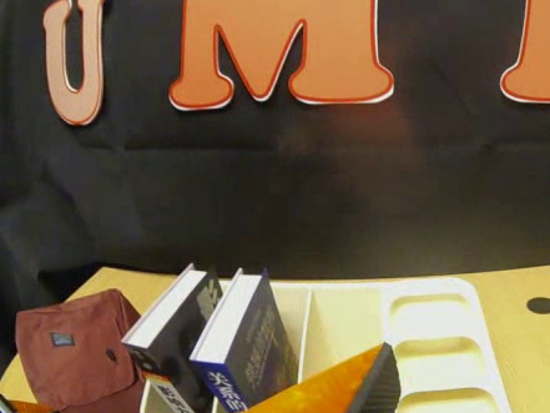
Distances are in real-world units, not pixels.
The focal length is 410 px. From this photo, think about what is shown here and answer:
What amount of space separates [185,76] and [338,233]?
38.8cm

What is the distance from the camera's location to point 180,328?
349mm

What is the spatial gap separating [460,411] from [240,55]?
554 mm

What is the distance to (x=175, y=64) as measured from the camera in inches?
23.51

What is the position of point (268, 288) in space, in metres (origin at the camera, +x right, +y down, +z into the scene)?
(-0.012, 0.095, 0.417)

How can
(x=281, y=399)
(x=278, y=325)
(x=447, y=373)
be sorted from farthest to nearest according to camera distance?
(x=278, y=325)
(x=447, y=373)
(x=281, y=399)

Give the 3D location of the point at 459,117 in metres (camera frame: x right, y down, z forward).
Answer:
(0.252, -0.142, 0.498)

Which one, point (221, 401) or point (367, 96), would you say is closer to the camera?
point (221, 401)

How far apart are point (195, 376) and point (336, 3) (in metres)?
0.510

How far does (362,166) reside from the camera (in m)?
0.588

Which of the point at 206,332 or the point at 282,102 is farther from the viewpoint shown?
the point at 282,102

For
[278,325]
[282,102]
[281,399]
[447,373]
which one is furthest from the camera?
[282,102]

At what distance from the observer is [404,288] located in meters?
0.408

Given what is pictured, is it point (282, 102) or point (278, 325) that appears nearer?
point (278, 325)

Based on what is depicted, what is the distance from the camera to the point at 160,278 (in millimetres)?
855

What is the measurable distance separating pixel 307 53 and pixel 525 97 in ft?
1.040

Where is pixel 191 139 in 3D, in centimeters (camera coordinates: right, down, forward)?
(-14.9, -11.8, 66.2)

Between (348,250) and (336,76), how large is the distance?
0.334m

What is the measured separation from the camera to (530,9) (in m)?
0.378

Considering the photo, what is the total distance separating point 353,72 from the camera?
50.9cm

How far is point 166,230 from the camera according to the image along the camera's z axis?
794mm

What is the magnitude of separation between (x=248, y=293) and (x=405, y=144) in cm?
33.7

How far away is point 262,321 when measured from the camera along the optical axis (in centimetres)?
38.2
